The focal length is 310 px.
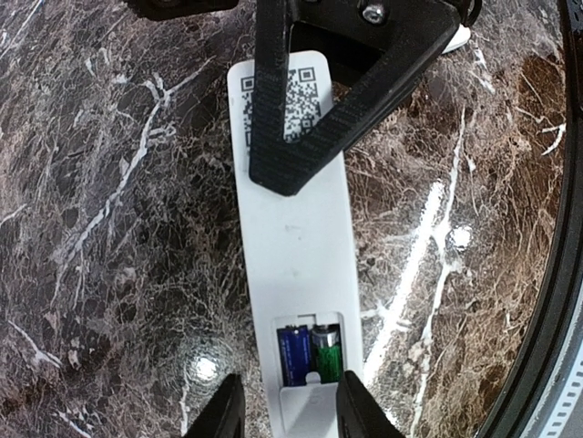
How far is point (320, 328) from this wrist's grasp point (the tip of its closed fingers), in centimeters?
2.1

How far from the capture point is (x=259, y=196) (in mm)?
98

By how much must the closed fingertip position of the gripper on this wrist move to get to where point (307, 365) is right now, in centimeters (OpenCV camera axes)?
(0.6, -0.5, 0.6)

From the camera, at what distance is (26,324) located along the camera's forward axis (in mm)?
194

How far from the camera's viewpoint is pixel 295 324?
0.099 metres

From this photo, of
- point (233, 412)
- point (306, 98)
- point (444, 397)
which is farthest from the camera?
point (444, 397)

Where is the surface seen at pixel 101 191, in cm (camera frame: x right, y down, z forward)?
(-13.3, -2.1, 20.2)

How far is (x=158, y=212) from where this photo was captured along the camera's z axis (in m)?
0.200

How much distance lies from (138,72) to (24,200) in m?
0.145

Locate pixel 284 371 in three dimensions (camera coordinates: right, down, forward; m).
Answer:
(0.000, 0.052, 0.098)

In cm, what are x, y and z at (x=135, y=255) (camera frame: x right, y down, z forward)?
(-10.2, 2.5, 19.8)

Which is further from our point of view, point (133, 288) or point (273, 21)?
point (133, 288)

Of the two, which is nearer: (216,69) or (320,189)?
(320,189)

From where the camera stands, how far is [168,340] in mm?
193

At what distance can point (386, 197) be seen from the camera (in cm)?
19.9

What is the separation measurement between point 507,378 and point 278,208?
244 millimetres

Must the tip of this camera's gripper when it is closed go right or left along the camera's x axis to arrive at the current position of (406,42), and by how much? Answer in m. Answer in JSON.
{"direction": "right", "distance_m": 0.032}

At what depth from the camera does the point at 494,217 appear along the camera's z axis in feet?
0.646

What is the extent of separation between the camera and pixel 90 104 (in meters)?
0.207

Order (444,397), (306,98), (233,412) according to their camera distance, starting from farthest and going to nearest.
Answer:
(444,397)
(306,98)
(233,412)

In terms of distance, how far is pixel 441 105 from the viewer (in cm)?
20.4

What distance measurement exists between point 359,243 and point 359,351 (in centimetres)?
10.8

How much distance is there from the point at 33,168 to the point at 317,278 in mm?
256

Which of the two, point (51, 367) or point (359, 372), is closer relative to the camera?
point (359, 372)

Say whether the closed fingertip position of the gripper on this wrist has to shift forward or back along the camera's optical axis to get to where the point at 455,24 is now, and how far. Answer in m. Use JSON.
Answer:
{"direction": "back", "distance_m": 0.024}

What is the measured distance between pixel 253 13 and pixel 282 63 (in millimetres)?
173

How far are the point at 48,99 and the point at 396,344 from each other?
1.128 feet
